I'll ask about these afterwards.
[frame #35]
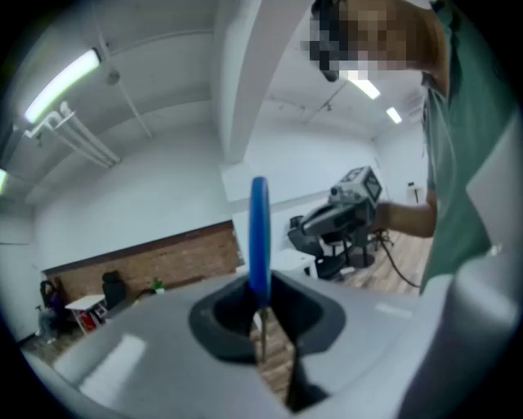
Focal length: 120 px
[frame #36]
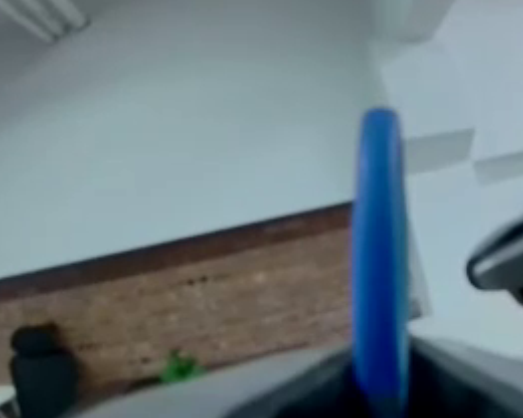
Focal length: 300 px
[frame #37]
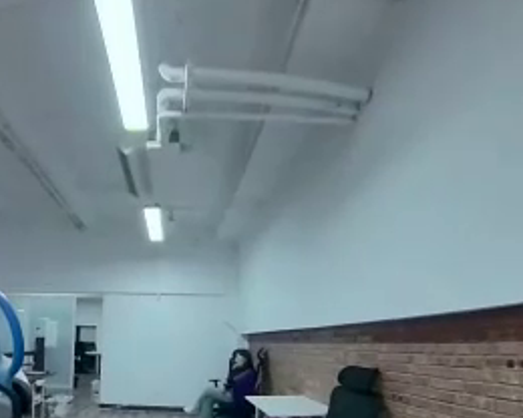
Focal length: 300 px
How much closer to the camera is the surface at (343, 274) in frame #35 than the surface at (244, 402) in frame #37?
1.78 m
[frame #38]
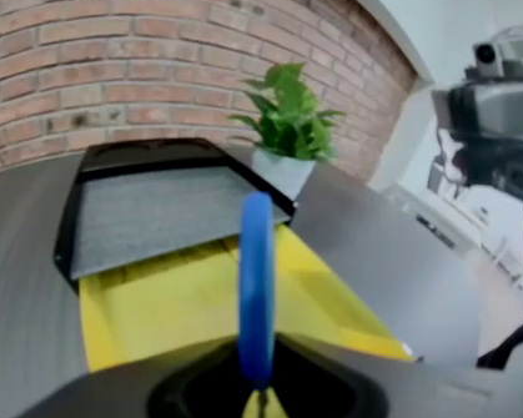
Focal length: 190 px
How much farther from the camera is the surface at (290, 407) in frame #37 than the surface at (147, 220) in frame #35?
0.90 m
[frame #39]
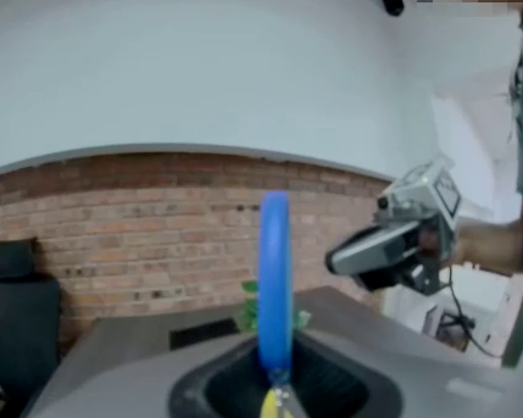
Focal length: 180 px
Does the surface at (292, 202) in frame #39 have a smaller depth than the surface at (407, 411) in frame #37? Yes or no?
yes
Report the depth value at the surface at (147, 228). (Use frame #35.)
1.26 m
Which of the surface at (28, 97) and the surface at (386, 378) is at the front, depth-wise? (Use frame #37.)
the surface at (386, 378)
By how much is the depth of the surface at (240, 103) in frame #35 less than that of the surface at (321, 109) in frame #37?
1.43 m
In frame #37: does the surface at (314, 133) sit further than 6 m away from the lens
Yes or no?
no
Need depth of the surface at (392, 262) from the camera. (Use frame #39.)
0.15 m
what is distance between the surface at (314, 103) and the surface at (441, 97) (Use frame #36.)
0.62 m
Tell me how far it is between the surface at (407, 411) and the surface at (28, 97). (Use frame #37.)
3.53 m
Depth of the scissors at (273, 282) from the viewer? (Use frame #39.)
0.08 m
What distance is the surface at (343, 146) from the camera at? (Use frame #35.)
2.74 m
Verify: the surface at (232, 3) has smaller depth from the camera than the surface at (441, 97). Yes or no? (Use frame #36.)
no
